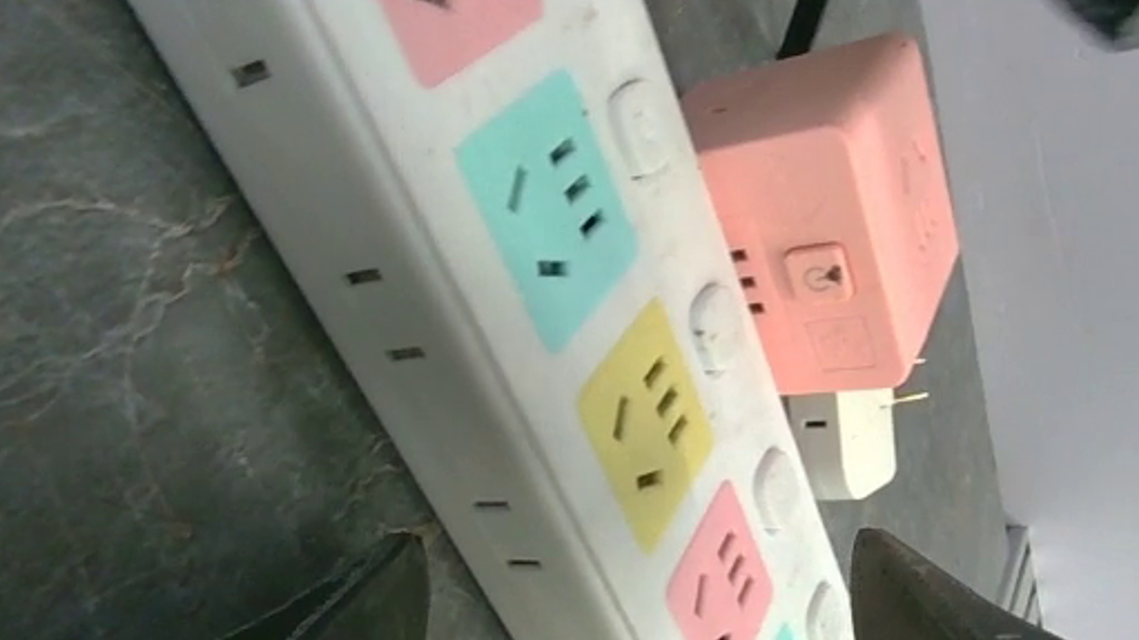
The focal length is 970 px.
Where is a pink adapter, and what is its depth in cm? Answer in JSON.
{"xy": [812, 125], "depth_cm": 18.1}
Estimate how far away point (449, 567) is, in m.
0.169
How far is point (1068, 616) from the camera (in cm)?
61.6
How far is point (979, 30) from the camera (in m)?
0.463
